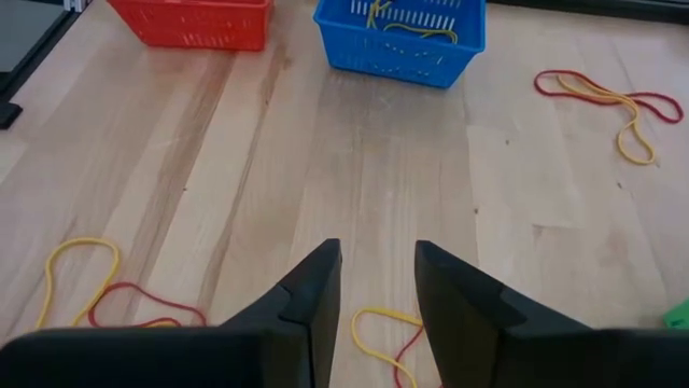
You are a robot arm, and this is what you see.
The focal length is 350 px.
Q1. To reach the red basket seen at (170, 23), which way would the blue basket seen at (401, 55) need to slide across the image, right or left?
[A] right
[B] left
A1. B

Q2. Would advancing the gripper 17 centimeters along its pointing direction leave the fingertips short of the point level with the red basket seen at (170, 23)?
[A] Yes
[B] No
A2. A

Q3. Which vertical direction, in this photo, should the gripper move to put distance between itself and the red basket seen at (170, 23)?
[A] up
[B] down
A3. B

Q4. up or down in the image to move the gripper toward the blue basket seen at (401, 55)?
[A] down
[B] up
A4. B

